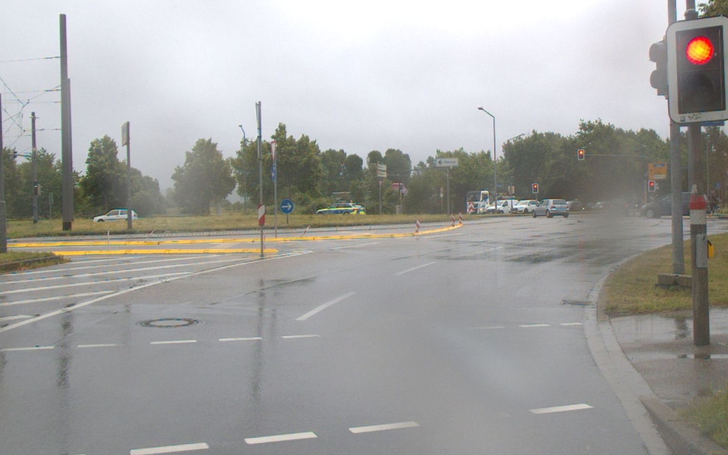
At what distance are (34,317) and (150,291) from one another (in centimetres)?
282

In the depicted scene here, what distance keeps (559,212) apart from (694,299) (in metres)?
53.3

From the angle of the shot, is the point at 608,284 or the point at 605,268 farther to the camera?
the point at 605,268

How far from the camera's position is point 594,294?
13.2m

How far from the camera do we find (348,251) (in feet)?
73.7

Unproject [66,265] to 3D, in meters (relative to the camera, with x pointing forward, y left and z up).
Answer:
(18.33, 6.46, -0.78)

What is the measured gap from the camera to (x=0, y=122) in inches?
744

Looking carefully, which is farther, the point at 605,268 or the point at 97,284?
the point at 605,268

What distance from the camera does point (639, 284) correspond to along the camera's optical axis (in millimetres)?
13140

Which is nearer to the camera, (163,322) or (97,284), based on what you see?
(163,322)

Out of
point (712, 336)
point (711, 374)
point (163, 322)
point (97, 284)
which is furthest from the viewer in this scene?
point (97, 284)

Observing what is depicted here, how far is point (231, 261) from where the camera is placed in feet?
62.5

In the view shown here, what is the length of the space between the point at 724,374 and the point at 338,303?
239 inches

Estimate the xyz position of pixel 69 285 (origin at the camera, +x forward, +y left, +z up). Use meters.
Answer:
(14.26, 4.97, -0.93)

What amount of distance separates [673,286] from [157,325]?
7.50 m

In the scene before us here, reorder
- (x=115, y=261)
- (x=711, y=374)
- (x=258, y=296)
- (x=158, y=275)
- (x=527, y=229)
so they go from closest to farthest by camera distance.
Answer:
(x=711, y=374) < (x=158, y=275) < (x=115, y=261) < (x=258, y=296) < (x=527, y=229)

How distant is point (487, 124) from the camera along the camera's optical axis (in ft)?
148

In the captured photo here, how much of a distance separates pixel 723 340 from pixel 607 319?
2033 mm

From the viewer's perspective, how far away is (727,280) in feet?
43.5

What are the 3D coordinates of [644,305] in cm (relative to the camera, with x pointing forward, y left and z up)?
(1087, -373, -98)

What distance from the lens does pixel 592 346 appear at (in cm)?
861

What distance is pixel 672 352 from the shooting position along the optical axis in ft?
26.5

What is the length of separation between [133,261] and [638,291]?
11.9 metres
